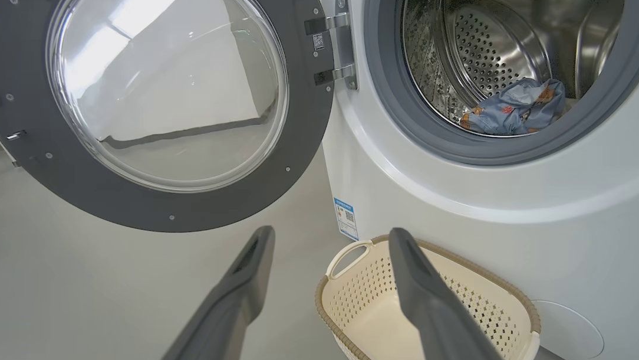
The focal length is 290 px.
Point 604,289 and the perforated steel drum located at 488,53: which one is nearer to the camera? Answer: Point 604,289.
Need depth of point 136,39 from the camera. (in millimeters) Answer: 322 mm.
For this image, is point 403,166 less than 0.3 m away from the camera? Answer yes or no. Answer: No.
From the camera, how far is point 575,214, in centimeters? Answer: 30.3 cm.
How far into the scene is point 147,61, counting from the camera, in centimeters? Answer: 33.5 cm.
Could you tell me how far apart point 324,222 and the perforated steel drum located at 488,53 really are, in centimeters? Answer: 54.8 cm.
